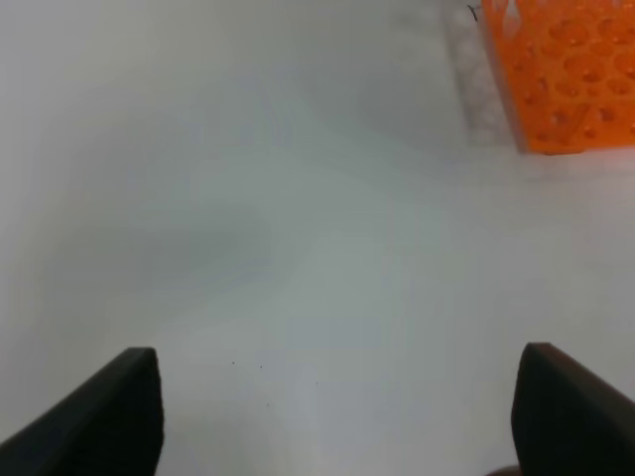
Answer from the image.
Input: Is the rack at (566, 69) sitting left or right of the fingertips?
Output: Right.
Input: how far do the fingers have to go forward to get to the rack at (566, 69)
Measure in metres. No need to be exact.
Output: Around 0.33 m to go.
